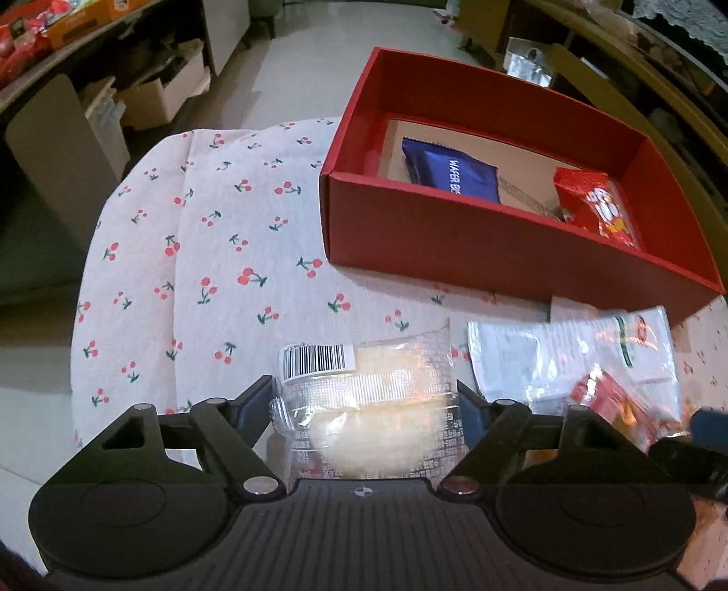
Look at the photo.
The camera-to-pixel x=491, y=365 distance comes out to 16.8 cm.
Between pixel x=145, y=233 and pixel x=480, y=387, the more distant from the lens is pixel x=145, y=233.
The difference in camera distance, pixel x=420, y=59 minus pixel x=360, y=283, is 3.1 cm.
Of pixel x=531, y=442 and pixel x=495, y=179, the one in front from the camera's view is pixel x=531, y=442.
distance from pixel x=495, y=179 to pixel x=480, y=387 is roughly 15.9 cm
